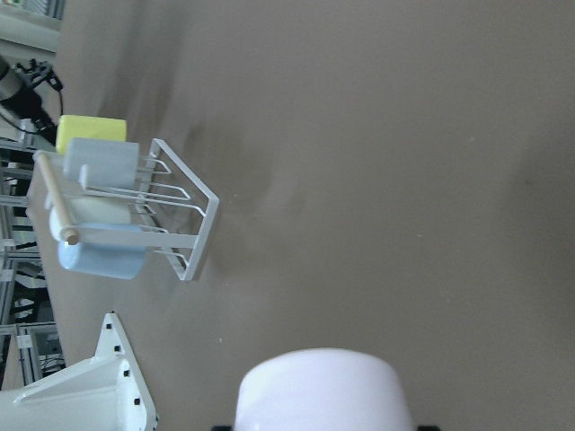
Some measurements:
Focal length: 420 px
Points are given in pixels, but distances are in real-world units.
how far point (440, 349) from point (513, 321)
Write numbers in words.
Fifty-seven millimetres
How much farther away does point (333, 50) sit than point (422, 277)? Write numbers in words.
Ninety-three millimetres
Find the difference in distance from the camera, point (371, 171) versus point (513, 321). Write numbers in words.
Ninety-seven millimetres
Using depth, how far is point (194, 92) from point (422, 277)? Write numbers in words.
Four hundred sixty-six millimetres
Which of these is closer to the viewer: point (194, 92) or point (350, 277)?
Point (350, 277)
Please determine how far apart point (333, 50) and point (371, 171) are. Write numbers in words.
One hundred thirty-seven millimetres
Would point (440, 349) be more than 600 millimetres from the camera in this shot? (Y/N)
N
